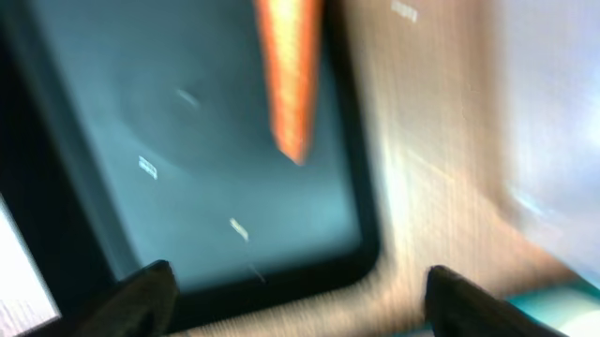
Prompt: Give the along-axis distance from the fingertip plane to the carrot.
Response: 10.0 cm

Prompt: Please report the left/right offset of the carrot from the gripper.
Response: left: 0.6 cm

